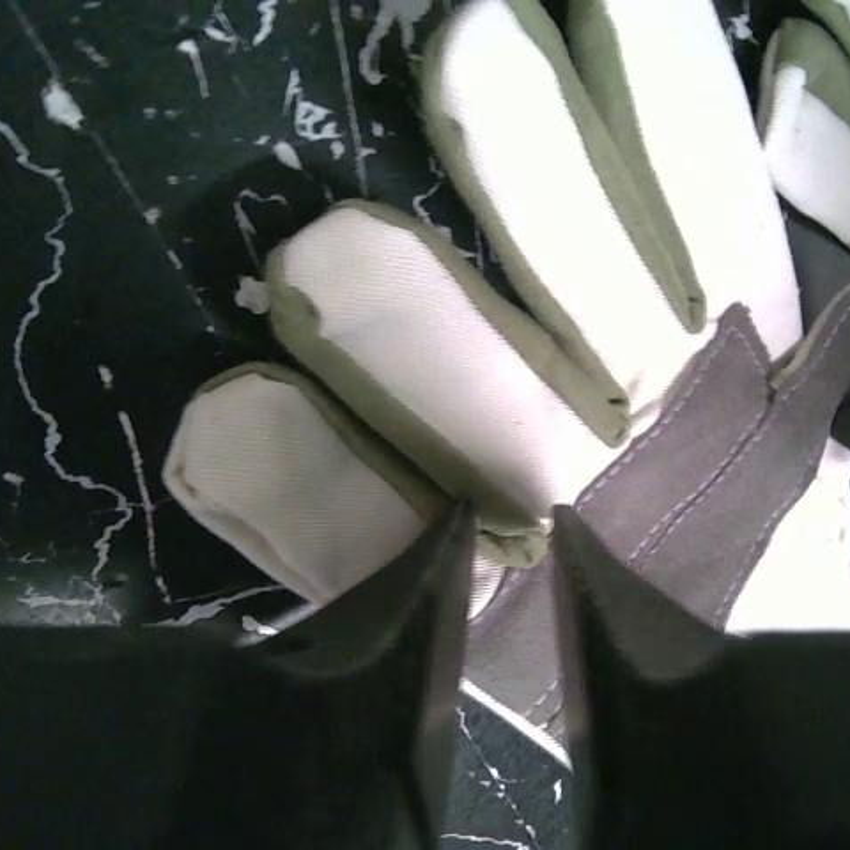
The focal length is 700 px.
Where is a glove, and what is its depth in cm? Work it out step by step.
Pixel: (587, 154)
Edge pixels: (306, 598), (724, 46)
Span in the image = √((724 - 306)² + (598 - 46)²) = 692 px
Real span ≈ 13.6 cm
Distance from the camera = focal length · real span / span in the image = 700 · 13.6 / 692 = 13.8 cm
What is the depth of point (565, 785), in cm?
20.5
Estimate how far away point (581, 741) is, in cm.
9.9
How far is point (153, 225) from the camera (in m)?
0.105
